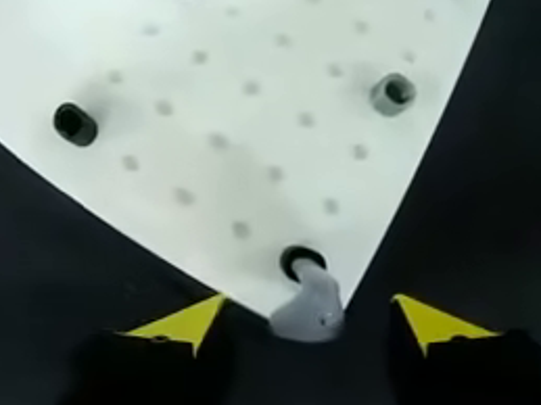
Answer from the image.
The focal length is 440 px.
In this picture, how far from the camera is the spot at pixel (x=115, y=63)?

about 5.3 inches

Estimate how far from the lens the small grey earbud at (x=303, y=310) is.

about 4.1 inches

Not the pixel distance, the real one: how far is the black peg at (x=303, y=266) from the white board at (x=203, y=76)?

about 2.6 inches

